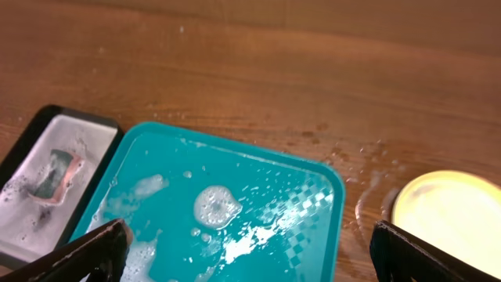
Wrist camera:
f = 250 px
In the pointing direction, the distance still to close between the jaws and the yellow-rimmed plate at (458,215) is 228 millimetres.
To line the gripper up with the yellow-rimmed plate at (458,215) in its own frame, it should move 316 millimetres right and 190 millimetres down.
